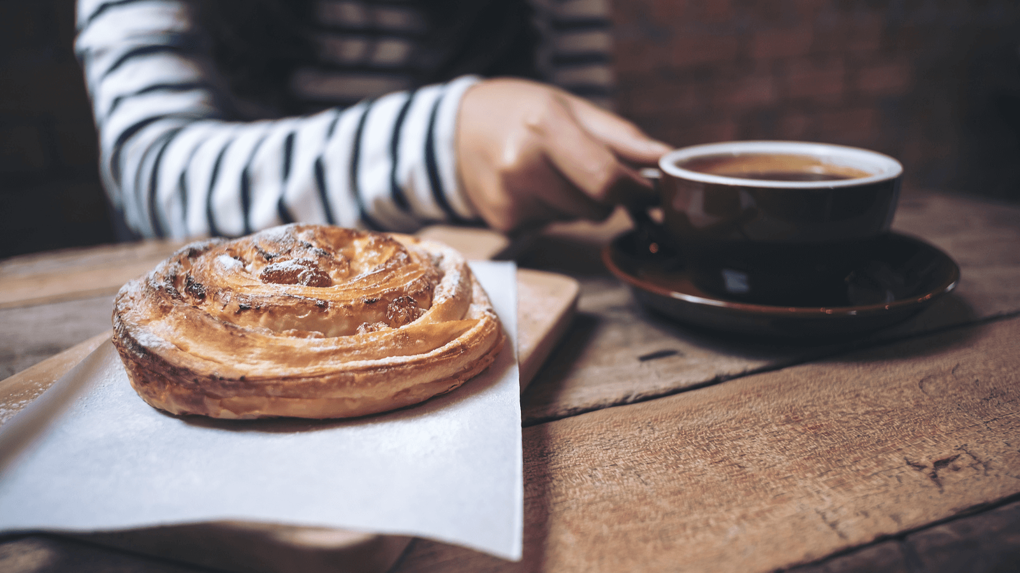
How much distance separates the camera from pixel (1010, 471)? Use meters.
It's about 0.200 m away.
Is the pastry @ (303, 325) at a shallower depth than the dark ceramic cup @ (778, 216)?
Yes
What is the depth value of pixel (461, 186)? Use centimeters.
The camera is 39.3 cm from pixel (461, 186).
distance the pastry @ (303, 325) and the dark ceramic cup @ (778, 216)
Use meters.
Approximately 0.176 m.
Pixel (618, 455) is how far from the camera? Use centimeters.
21.5 cm or so.
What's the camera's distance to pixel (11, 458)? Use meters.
About 0.192 m from the camera.
